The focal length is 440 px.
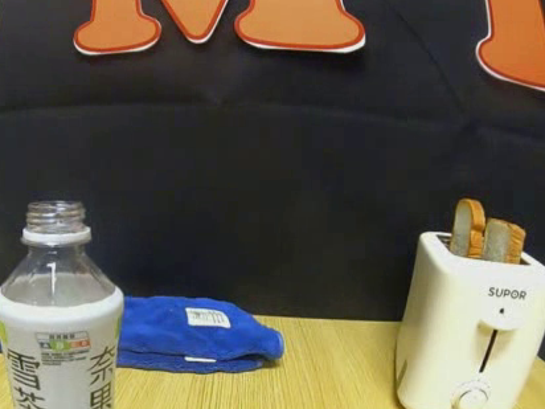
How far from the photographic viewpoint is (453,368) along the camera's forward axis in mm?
304

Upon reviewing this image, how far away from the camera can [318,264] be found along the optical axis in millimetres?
496

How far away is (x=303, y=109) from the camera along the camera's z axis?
17.78 inches

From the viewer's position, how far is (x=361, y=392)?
1.195 ft

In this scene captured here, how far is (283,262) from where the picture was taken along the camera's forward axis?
1.627 ft

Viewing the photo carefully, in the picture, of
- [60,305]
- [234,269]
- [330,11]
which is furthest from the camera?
[234,269]

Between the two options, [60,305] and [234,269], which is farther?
[234,269]

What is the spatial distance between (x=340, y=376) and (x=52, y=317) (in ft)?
1.104

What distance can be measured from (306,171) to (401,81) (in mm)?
160

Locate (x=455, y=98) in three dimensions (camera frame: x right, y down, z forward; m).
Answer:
(0.217, -0.134, 0.434)

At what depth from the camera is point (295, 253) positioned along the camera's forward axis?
49.2 cm

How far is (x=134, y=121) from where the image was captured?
0.466m

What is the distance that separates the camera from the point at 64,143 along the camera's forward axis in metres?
0.474

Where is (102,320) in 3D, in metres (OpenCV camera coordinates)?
(-0.063, 0.051, 0.146)

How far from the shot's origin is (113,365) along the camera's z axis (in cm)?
16.0

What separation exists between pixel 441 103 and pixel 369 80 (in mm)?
86

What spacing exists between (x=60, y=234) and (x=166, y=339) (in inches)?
11.05

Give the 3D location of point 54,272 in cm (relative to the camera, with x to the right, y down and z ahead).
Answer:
(-8.2, 2.9, 14.3)

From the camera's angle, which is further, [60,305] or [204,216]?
[204,216]

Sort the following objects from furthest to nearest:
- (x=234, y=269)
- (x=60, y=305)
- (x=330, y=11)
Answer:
1. (x=234, y=269)
2. (x=330, y=11)
3. (x=60, y=305)

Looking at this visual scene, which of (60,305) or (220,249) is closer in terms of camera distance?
(60,305)

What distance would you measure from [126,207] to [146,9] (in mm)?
275

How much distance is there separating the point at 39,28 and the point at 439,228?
22.15 inches
